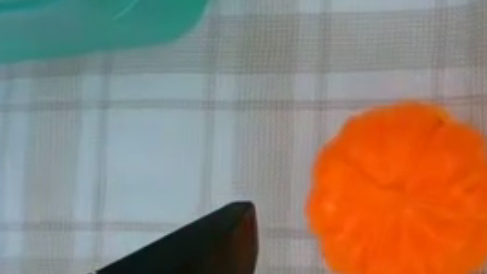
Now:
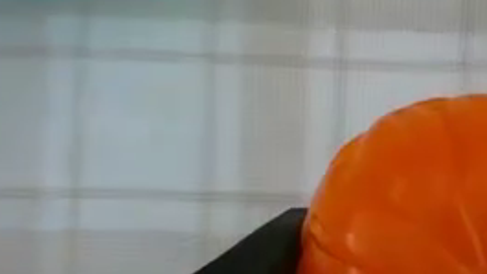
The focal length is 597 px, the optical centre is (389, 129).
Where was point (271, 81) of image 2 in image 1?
[260, 122]
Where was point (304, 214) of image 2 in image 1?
on the gripper
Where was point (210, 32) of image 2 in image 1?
[208, 80]
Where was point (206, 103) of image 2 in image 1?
[206, 145]
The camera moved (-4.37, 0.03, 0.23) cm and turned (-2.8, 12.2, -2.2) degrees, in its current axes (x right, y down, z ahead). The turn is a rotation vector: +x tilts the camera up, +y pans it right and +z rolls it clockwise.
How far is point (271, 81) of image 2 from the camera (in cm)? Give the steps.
Match in image 1: (260, 122)
Lens distortion: small
With the camera's turn undone = (260, 122) rotated by (2.8, -12.2, 2.2) degrees = (119, 83)
Disparity in x = 119 - 271 = -152 px
Pixels from centre = 119 - 389 = -270 px
Depth = (focal length * move right - pixels from centre * move ahead) / disparity = (597 * (-4.37) - (-270) * 0.23) / (-152) = (-2608.89 - (-62.1)) / (-152) = -2546.79 / (-152) = 16.8 cm
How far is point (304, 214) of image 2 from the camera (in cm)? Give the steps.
Match in image 1: it moves with the camera, so can't triangulate
Depth ~ 9.9 cm
